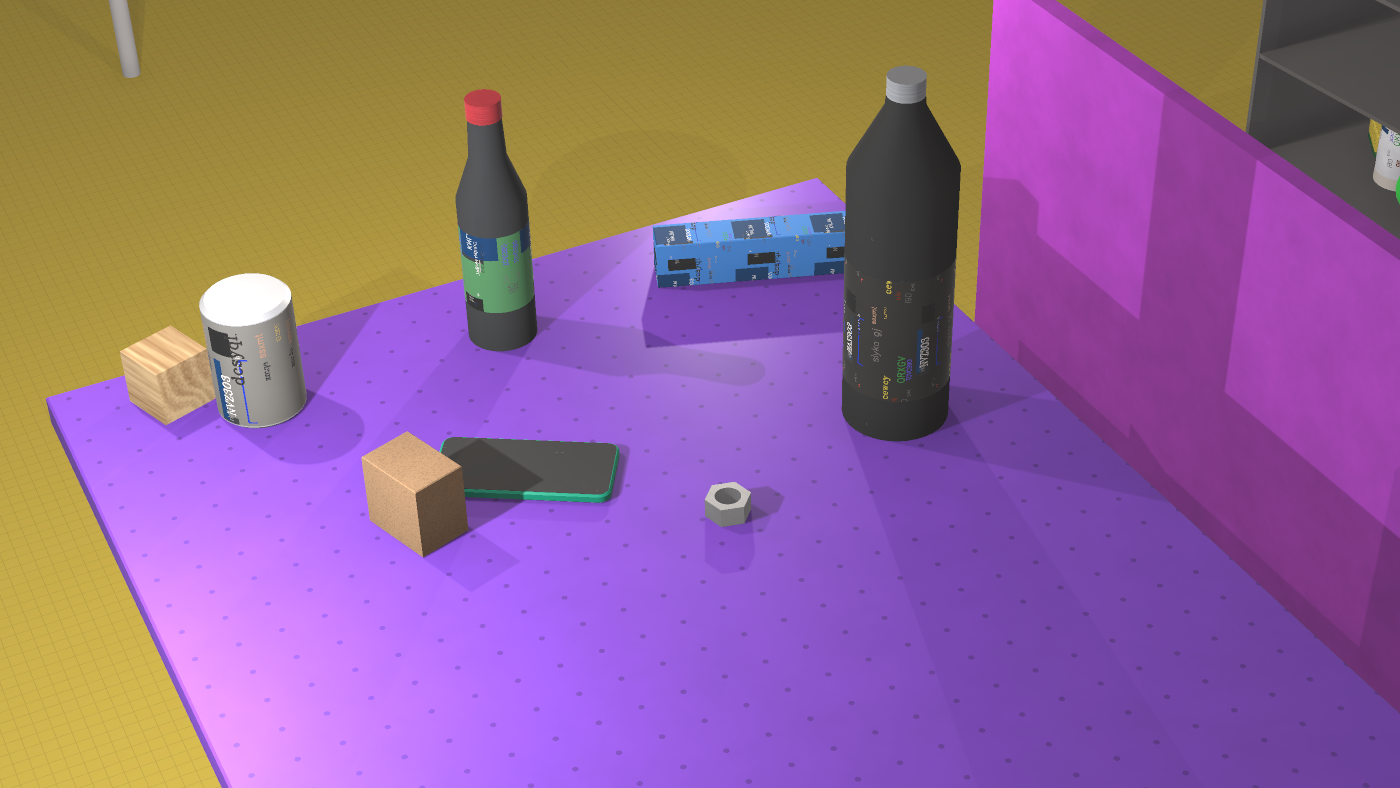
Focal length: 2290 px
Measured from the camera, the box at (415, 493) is 5.6 feet away.
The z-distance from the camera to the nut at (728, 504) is 5.8 feet.
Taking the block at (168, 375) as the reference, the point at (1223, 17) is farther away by 6.2 feet.
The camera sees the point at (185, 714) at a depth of 8.2 feet.
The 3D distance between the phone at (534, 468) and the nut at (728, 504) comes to 0.5 feet.
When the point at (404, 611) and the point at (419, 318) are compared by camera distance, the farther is the point at (419, 318).
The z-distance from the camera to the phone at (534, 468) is 6.0 feet.
